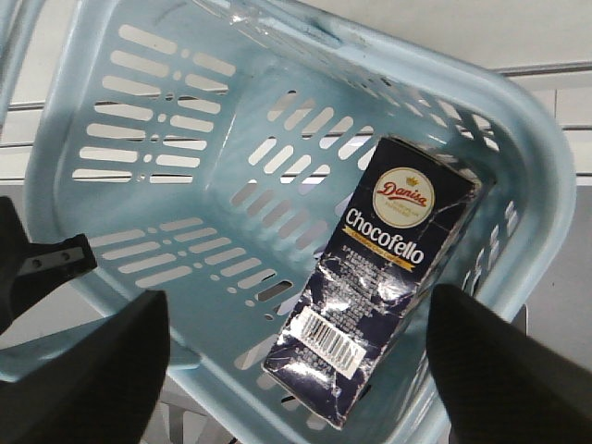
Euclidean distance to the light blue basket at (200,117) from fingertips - 28.7 cm.
